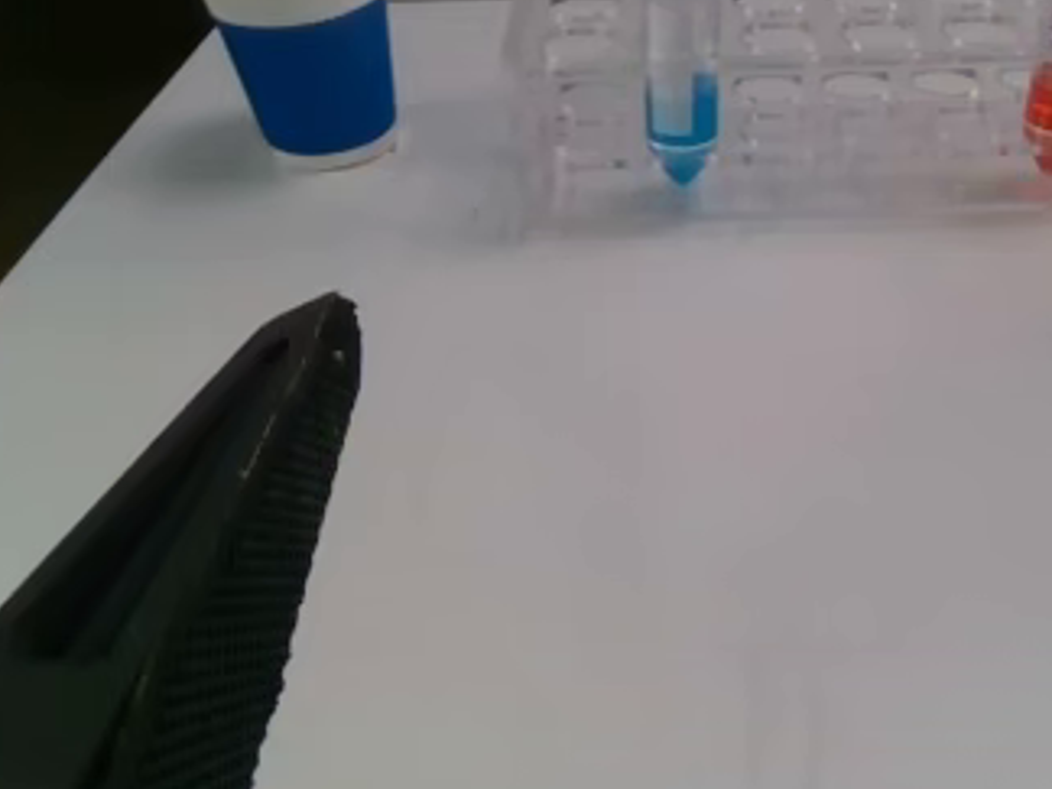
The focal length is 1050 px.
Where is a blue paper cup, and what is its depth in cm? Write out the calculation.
Location: (313, 1)
Endpoints: (225, 44), (387, 32)
Size in the image = √((387 - 225)² + (44 - 32)²) = 162 px
Actual size ≈ 6.4 cm
Depth = focal length · actual size / size in the image = 1050 · 6.4 / 162 = 41.5 cm
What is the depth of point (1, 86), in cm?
230.0
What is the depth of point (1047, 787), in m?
0.236
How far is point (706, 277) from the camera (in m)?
0.389
